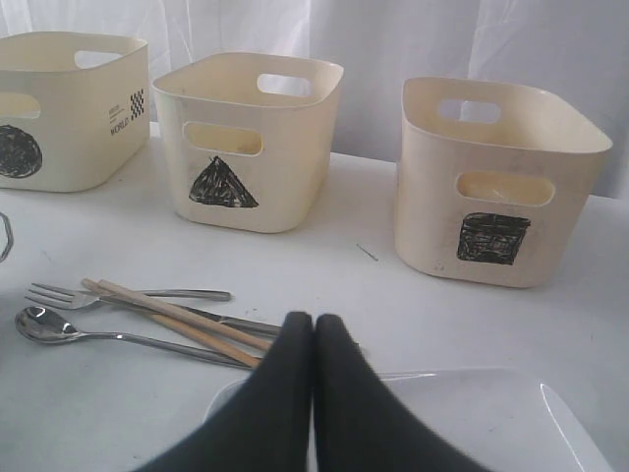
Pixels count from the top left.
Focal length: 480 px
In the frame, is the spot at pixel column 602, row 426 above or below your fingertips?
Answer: below
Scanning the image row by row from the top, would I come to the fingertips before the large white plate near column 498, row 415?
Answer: yes
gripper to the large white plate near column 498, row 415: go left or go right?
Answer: right
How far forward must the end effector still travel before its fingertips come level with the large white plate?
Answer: roughly 16.0 centimetres
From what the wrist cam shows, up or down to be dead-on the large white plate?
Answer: down
